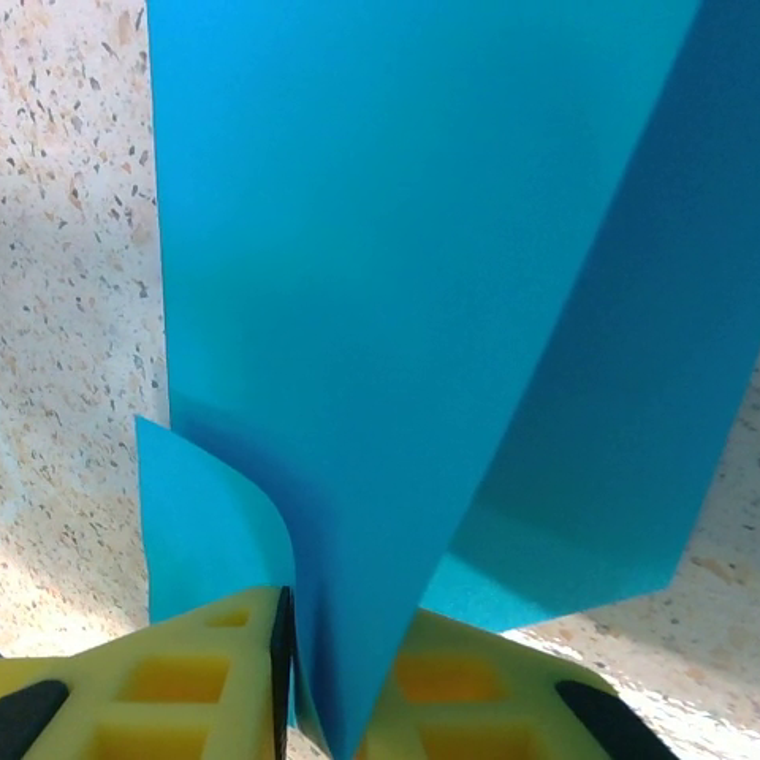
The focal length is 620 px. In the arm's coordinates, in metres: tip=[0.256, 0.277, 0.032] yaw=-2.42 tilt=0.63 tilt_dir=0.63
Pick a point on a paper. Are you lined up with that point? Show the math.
Paper: at (423, 317)
Going straight down, the gripper lands at: (385, 536)
Error right in the picture ~ 0.006 m
Error up in the picture ~ 0.043 m
Picture right, in the arm's axes = (cos(yaw), sin(yaw)) = (cos(-2.42), sin(-2.42)) = (-0.751, -0.661)
Picture up, in the arm's axes = (-sin(yaw), cos(yaw)) = (0.661, -0.751)
Move = error right * picture right + error up * picture up = 0.006 * (-0.751, -0.661) + 0.043 * (0.661, -0.751) = (0.024, -0.036) m
Target = tip + move = (0.256, 0.277) + (0.024, -0.036) = (0.280, 0.241) m
Length of the move = sqrt(0.024**2 + (-0.036)**2) = 0.043 m
Lined up (within 0.02 m)? 0.043 >= 0.02, so no
